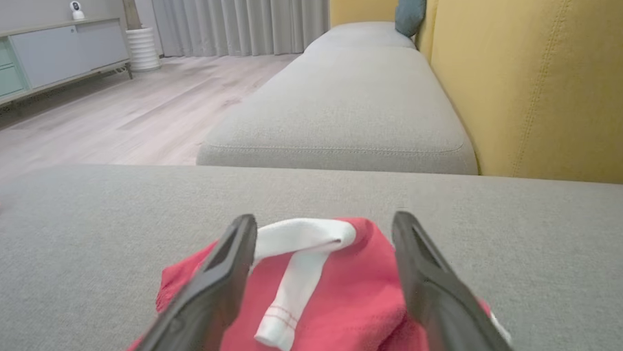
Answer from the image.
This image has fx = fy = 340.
* **the spot at pixel x=171, y=204 depth:** 39.6 cm.
* **the spot at pixel x=94, y=262 distance from viewpoint:** 31.1 cm.
* **viewer distance to the spot at pixel x=293, y=254:** 19.2 cm.
* **est. distance the spot at pixel x=7, y=6 to the spot at pixel x=171, y=204:** 293.7 cm.
* **the spot at pixel x=7, y=6 z-depth:** 230.7 cm.
* **the spot at pixel x=359, y=334 vs the spot at pixel x=441, y=119 nearer camera:** The spot at pixel x=359, y=334.
* **dist the spot at pixel x=94, y=262 to the spot at pixel x=293, y=254:** 22.8 cm.
* **the spot at pixel x=366, y=264 camera range:** 18.7 cm.
